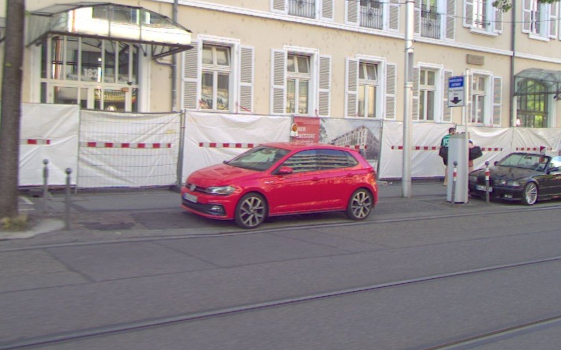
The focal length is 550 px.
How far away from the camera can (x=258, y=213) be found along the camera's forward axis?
9922 millimetres

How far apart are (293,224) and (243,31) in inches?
300

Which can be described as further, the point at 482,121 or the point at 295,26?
the point at 482,121

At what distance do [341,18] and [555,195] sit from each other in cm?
794

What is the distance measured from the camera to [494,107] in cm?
2277

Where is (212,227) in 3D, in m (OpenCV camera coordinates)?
(-1.17, 0.85, 9.36)

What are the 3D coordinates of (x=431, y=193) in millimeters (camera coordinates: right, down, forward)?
(3939, 454, 15131)

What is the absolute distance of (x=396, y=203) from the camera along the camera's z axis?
13.1 metres

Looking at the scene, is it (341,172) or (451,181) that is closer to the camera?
(341,172)

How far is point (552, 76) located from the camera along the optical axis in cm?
2197

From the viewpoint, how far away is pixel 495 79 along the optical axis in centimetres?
2272

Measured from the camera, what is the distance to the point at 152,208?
35.0 ft

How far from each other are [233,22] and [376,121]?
5.56 meters

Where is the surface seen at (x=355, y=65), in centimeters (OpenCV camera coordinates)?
(248, -355, 1868)

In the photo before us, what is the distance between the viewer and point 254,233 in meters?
8.70

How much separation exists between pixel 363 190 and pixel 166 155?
16.7 feet

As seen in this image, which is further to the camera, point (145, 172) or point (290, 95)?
point (290, 95)

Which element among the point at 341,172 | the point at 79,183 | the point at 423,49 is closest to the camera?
the point at 341,172

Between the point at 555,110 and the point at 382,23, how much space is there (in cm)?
1104

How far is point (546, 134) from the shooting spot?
2374 cm

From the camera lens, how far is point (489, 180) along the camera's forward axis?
593 inches

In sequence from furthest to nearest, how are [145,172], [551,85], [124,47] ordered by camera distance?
[551,85] → [124,47] → [145,172]

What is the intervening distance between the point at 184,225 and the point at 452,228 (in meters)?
4.51
